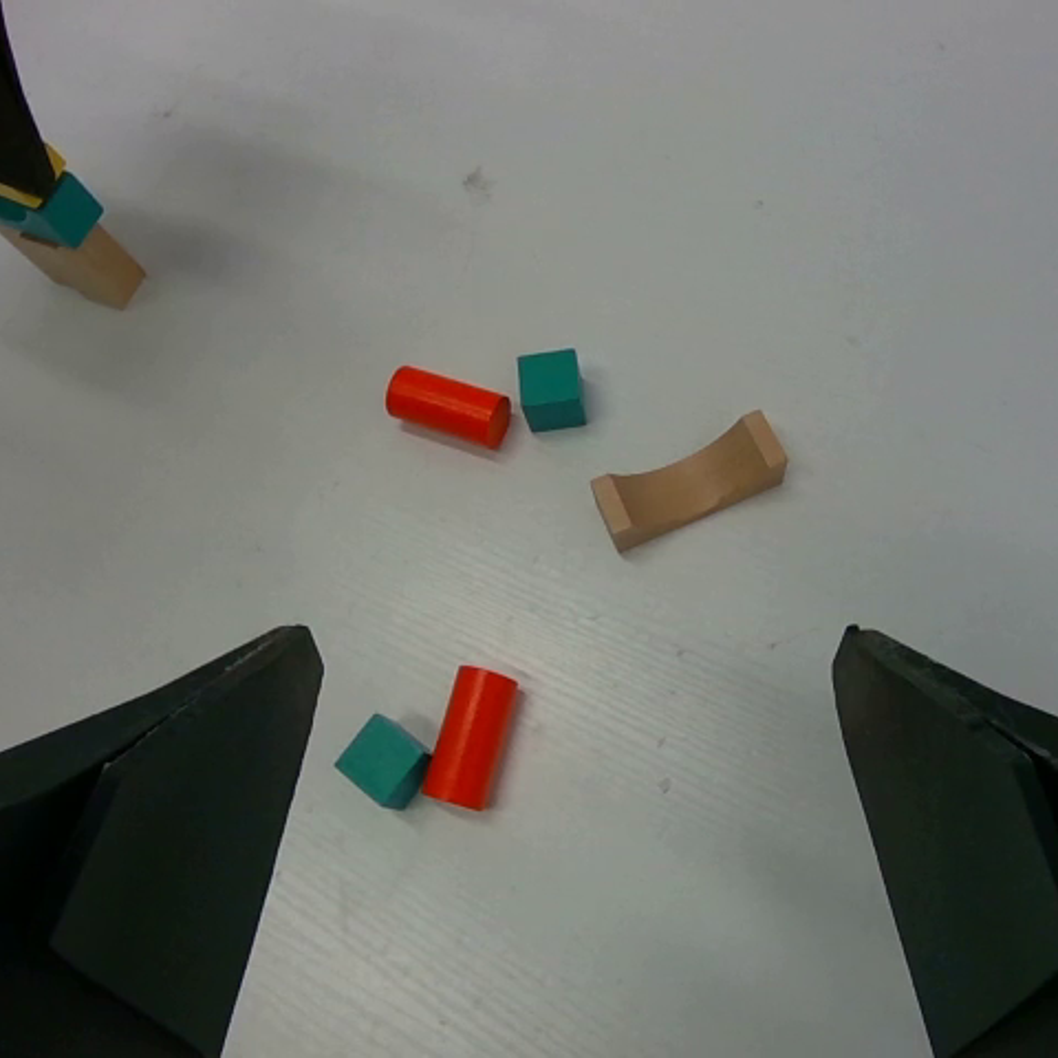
### If the small teal block at (x=384, y=759) stays put and the teal cube at (x=549, y=380) is nudged sideways toward it, is the teal cube at (x=549, y=380) nudged right or left?
left

### Which way should the wrist shift in the image, left or right, to go from hovering above the teal cube at (x=549, y=380) to hovering above the small teal block at (x=384, y=759)?
left

